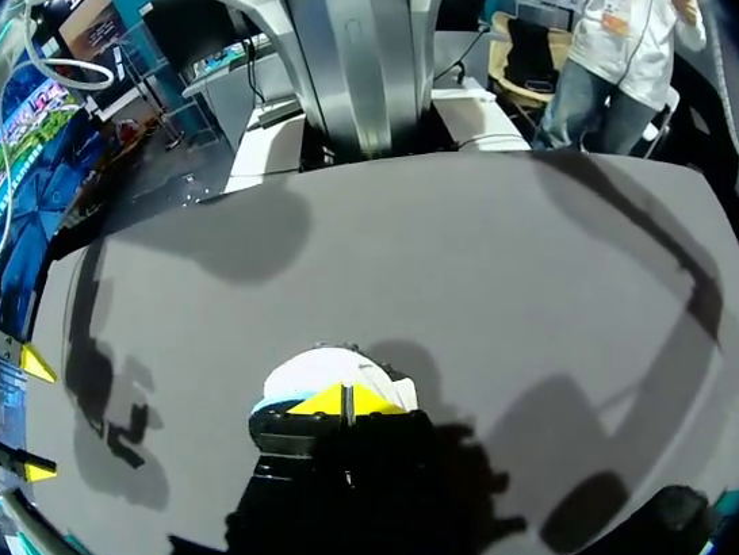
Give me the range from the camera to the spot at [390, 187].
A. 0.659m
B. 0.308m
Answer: B
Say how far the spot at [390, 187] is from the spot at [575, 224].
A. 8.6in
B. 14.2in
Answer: A
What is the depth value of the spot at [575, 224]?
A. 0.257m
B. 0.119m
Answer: A
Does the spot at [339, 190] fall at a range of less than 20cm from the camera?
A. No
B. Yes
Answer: A
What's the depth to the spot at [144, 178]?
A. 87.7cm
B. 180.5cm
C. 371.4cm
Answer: B
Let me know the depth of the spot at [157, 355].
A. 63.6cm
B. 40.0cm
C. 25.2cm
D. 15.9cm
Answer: C
